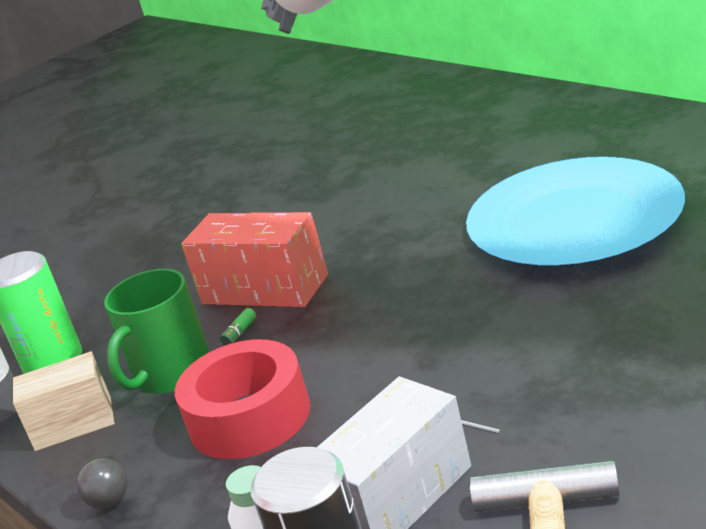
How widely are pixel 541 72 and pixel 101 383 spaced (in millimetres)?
794

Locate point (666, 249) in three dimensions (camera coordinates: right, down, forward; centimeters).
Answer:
(31.3, -1.5, 117.0)

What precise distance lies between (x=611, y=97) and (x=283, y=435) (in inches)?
28.18

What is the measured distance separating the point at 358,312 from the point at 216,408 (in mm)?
229

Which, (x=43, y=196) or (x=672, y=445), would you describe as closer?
(x=672, y=445)

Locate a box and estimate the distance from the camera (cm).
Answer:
[401,453], 88.5 cm

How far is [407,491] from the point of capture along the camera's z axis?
900 mm

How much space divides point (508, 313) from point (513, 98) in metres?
0.523

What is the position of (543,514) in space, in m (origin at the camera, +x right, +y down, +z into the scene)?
(0.139, 0.183, 0.855)

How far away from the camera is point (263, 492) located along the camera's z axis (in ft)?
2.610

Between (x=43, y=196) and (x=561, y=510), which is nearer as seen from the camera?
(x=561, y=510)

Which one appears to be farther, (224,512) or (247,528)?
(224,512)

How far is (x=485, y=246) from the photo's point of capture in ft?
4.023

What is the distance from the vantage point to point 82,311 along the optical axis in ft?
4.380

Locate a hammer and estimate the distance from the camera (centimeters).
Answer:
[544, 491], 87.5 centimeters

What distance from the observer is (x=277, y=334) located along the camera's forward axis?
1198 mm

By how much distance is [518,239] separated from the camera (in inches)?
48.95

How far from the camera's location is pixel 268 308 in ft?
4.094

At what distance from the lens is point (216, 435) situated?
3.368ft
